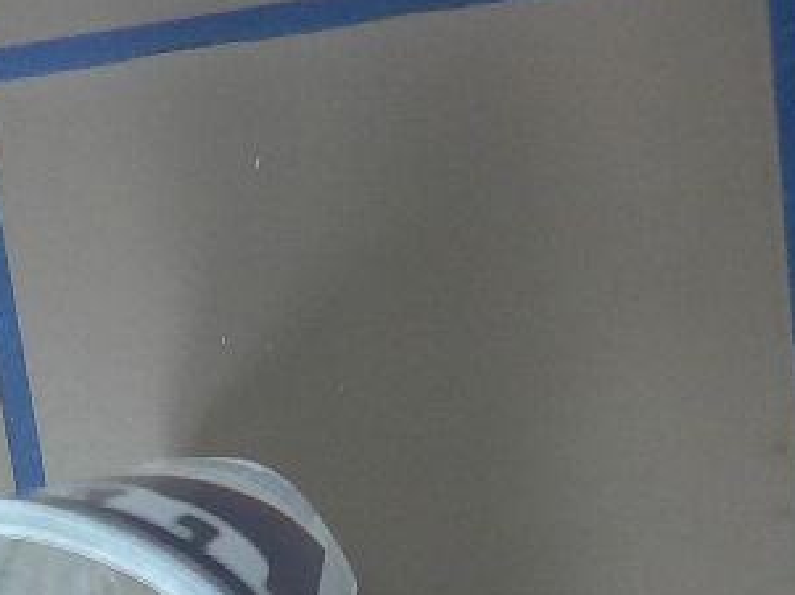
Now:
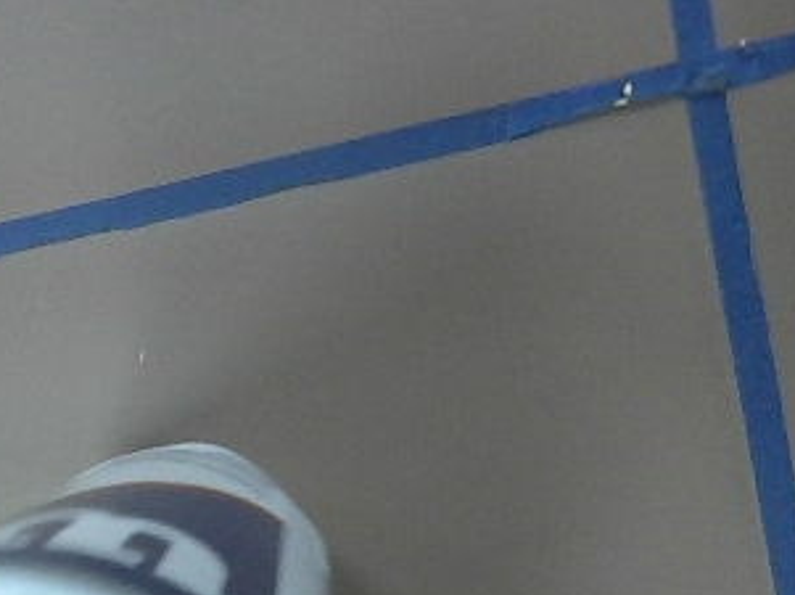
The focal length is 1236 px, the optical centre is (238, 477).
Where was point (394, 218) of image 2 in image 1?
[497, 48]
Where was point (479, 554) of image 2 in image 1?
[547, 357]
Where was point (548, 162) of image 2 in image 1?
[638, 7]
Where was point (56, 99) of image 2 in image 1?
out of view
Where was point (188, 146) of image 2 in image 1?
out of view
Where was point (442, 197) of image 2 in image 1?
[542, 32]
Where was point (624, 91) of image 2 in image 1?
out of view
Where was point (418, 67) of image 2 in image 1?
out of view
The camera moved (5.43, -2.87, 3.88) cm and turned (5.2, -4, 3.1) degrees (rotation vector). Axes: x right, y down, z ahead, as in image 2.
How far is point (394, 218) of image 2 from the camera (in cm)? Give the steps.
Same point in image 1: (497, 48)
Lens distortion: small
Corrected for the turn = (497, 48) rotated by (-5.2, 4, -3.1) degrees = (560, 149)
Shift in x = 560 - 394 = 166 px
Pixels from centre = 560 - 238 = 322 px
Depth = (focal length * move right - pixels from centre * move ahead) / shift = (1236 * 5.43 - 322 * 3.88) / 166 = (6711.48 - 1249.36) / 166 = 5462.12 / 166 = 32.9 cm
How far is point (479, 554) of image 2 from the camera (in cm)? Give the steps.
Same point in image 1: (547, 357)
Lens distortion: small
Corrected for the turn = (547, 357) rotated by (-5.2, 4, -3.1) degrees = (634, 449)
Shift in x = 634 - 479 = 155 px
Pixels from centre = 634 - 238 = 396 px
Depth = (focal length * move right - pixels from centre * move ahead) / shift = (1236 * 5.43 - 396 * 3.88) / 155 = (6711.48 - 1536.48) / 155 = 5175 / 155 = 33.4 cm
